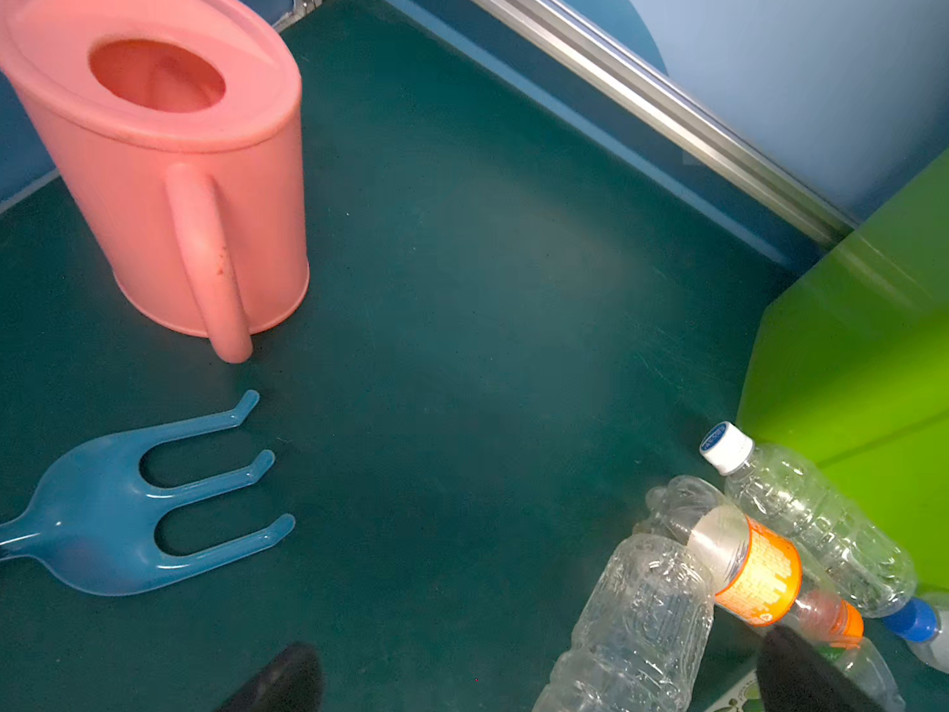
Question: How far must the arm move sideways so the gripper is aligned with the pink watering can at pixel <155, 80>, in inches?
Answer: Left 5.8 in

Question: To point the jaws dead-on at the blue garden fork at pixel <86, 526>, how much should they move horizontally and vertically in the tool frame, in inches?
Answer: Left 7.3 in, down 1.4 in

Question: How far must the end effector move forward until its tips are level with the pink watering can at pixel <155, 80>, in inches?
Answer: Approximately 5.9 in

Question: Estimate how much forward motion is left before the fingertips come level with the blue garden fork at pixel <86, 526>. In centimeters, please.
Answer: Approximately 8.3 cm

